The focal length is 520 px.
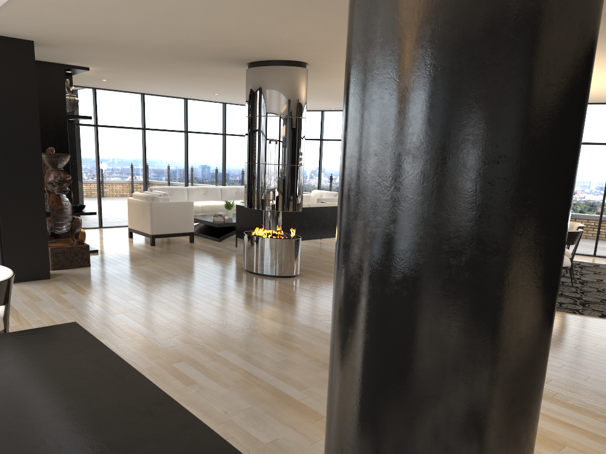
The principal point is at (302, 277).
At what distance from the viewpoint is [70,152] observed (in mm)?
8375

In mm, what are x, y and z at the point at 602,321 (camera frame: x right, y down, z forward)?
(3214, 482, 5602)

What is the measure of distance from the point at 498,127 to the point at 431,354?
2.69ft

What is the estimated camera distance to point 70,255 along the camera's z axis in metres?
6.99

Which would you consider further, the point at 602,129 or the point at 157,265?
the point at 602,129

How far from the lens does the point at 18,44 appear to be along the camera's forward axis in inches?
226

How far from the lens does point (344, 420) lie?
6.99 ft

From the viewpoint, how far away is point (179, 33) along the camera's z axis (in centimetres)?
519

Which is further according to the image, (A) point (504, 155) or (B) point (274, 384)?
(B) point (274, 384)

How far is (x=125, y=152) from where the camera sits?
425 inches

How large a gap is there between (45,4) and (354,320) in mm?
4063

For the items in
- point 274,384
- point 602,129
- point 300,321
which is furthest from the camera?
point 602,129

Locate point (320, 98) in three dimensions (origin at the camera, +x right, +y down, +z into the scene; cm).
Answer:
(35, -354, 1035)

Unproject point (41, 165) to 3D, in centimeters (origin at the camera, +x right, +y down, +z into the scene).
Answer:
(-307, -131, 613)

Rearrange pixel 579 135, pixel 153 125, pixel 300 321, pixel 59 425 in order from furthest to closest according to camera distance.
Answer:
pixel 153 125 → pixel 300 321 → pixel 579 135 → pixel 59 425

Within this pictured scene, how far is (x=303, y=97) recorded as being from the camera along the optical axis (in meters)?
6.55

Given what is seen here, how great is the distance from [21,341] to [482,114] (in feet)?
5.12

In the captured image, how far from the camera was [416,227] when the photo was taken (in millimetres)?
1828

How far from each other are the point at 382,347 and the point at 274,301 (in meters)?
3.96

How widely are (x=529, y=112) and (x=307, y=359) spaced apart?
2.88 metres

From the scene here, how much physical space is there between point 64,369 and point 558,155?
1675mm

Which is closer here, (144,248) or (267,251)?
(267,251)

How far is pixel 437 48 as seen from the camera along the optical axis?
1.69 meters
